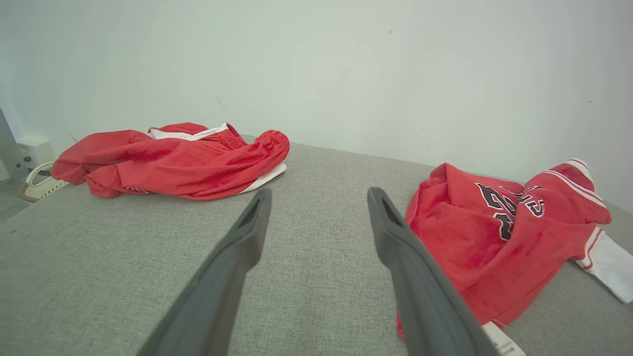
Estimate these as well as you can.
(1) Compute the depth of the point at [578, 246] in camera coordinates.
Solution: 252 millimeters
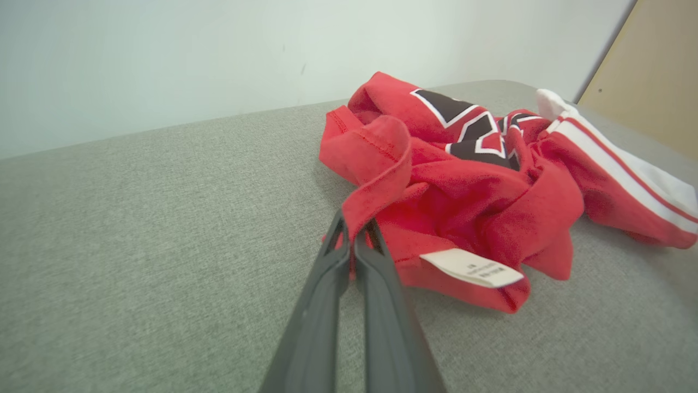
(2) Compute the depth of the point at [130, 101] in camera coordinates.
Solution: 361 millimeters
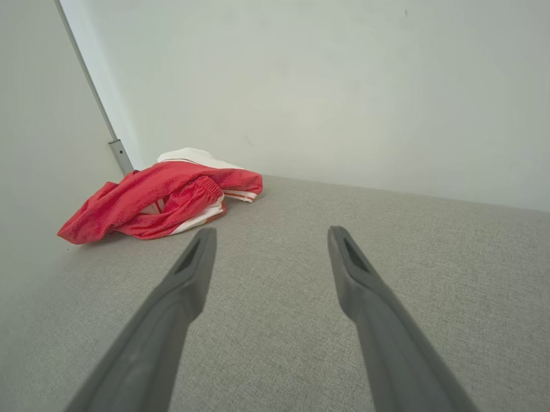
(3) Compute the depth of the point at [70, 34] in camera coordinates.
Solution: 874 millimeters
